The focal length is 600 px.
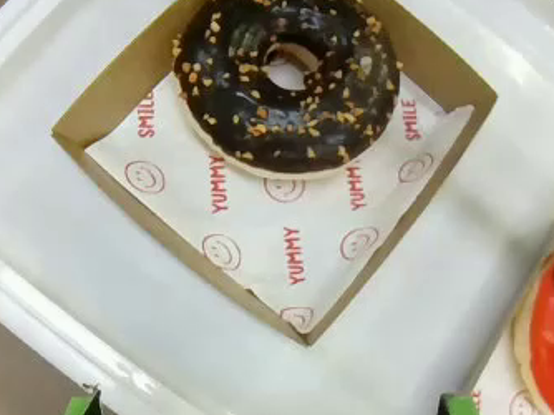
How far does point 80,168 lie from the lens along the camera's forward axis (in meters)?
0.236

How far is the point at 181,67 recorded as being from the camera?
0.235m

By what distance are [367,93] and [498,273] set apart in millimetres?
105

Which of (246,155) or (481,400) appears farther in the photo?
(481,400)

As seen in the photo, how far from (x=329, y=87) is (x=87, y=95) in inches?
3.76

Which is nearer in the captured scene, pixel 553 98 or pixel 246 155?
pixel 246 155

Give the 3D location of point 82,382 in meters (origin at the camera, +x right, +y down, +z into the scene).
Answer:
(-0.072, 0.064, 0.207)

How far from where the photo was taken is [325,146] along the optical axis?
22.9 centimetres

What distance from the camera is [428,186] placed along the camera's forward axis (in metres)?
0.241

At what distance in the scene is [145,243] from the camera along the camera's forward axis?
24.3 cm

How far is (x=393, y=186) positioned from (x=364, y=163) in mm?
17

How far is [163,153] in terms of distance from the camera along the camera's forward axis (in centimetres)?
25.1

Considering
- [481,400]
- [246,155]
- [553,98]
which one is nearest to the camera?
[246,155]

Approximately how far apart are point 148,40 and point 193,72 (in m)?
0.026

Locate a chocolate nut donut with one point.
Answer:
(289, 73)

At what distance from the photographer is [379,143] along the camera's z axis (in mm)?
269

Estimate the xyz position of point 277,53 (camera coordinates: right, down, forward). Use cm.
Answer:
(0.1, -6.9, 26.3)

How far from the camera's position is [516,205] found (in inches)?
10.83
